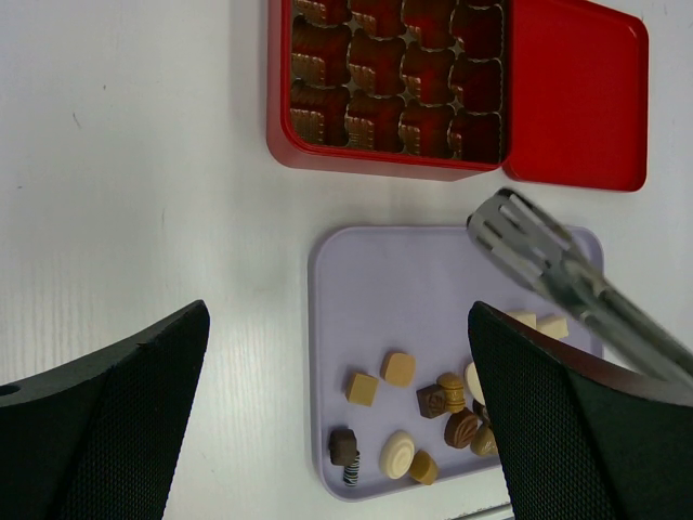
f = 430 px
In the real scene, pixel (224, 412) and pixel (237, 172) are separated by 177 mm, point to point.
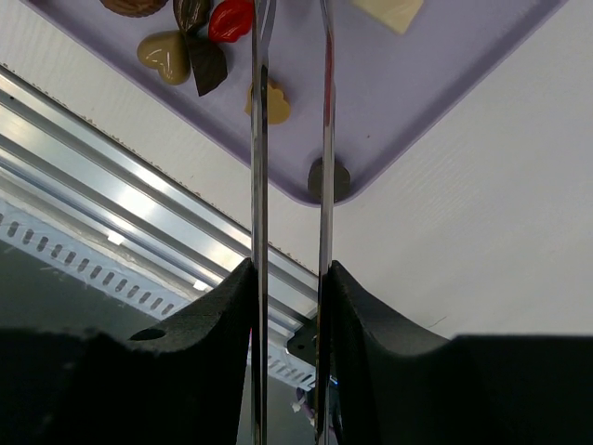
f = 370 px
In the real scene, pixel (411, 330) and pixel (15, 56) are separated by 258 mm, point to point.
